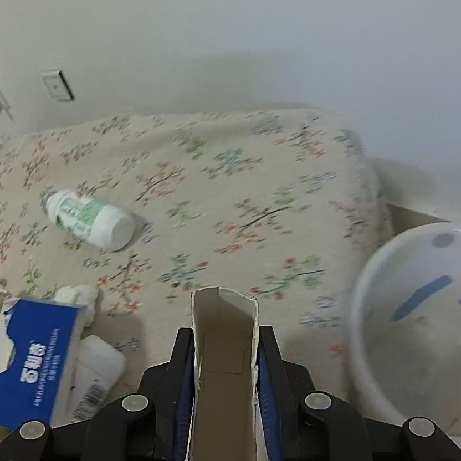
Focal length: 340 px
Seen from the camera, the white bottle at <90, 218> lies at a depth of 286 mm.
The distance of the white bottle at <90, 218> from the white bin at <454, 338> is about 404 mm.
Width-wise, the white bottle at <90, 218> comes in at 41 mm.
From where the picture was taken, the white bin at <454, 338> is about 318 mm away.
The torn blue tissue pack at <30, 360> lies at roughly 174 mm from the camera.
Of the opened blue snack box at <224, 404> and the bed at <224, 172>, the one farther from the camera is the bed.
